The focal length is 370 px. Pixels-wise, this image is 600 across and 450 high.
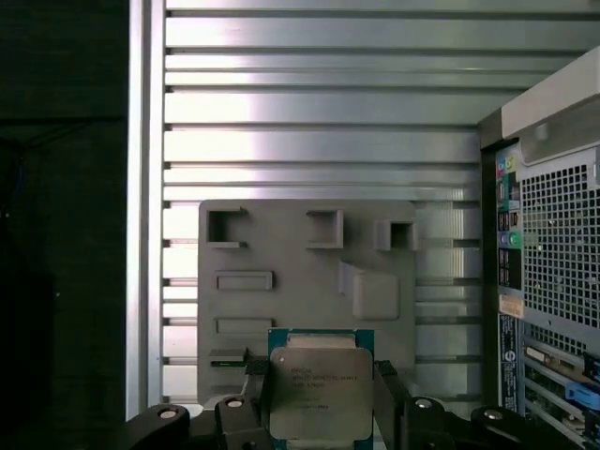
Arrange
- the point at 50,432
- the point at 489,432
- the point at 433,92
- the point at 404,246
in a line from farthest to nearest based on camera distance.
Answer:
1. the point at 50,432
2. the point at 433,92
3. the point at 404,246
4. the point at 489,432

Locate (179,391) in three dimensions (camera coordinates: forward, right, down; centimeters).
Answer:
(37.6, -12.1, 16.6)

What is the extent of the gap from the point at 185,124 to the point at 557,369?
402 mm

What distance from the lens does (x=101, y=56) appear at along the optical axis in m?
1.223

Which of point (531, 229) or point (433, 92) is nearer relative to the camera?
point (531, 229)

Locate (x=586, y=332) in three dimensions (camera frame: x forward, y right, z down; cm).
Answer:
(25.1, 19.7, 7.1)

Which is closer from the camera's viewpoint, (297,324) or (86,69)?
(297,324)

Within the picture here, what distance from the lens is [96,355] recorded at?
120.3cm

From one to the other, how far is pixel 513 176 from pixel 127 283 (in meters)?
0.387

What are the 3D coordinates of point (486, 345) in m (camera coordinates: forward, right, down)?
(0.364, 0.185, 0.115)

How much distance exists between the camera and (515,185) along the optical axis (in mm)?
333

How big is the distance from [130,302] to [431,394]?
32.2 centimetres

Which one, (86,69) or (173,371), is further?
(86,69)

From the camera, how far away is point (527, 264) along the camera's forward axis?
315mm

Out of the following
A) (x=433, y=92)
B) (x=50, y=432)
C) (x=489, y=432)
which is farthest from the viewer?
(x=50, y=432)

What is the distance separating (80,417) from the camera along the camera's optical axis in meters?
1.201

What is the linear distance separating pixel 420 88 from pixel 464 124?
59 mm

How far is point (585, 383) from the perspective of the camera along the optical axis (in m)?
0.251

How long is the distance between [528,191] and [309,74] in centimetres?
23.6

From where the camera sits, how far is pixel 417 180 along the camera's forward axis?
38.4cm

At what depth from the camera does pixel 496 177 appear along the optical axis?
1.184 feet

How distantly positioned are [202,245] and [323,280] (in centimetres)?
12.7

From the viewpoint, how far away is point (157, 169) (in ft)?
1.251
